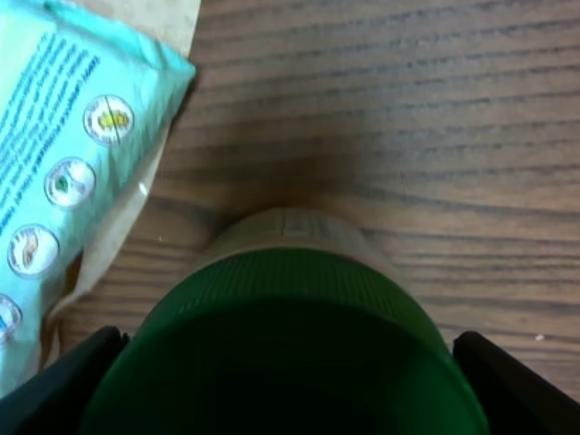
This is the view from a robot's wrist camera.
In the gripper frame, the vertical correction needed to align with the teal packet is 43 mm up.
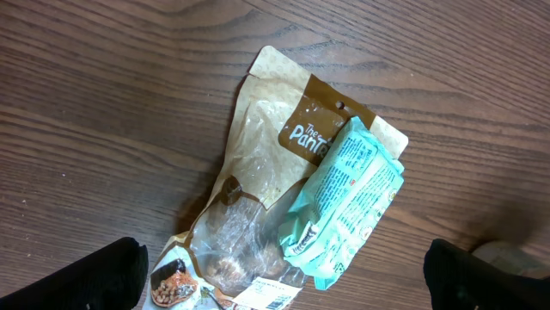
In the gripper frame, the vertical correction needed to align with the brown snack pouch is 8 mm up.
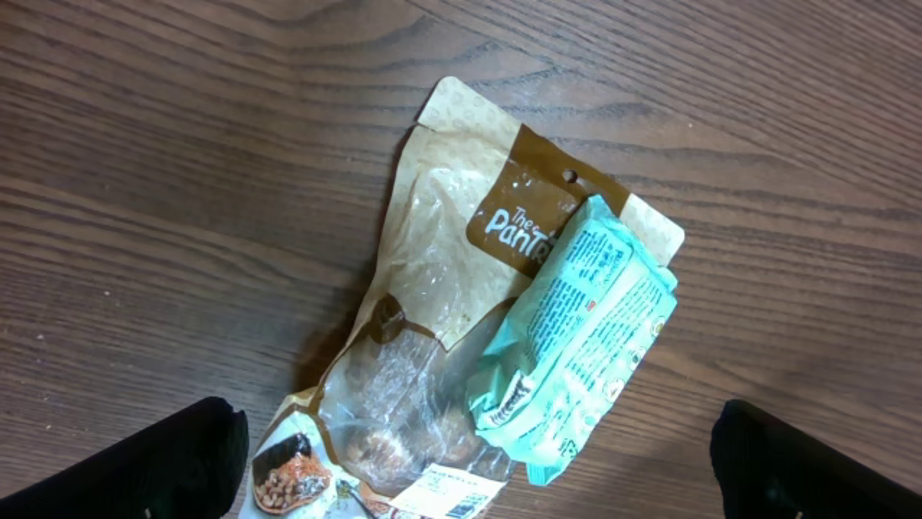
In the gripper frame, the vertical correction needed to align with the brown snack pouch is 8 mm up.
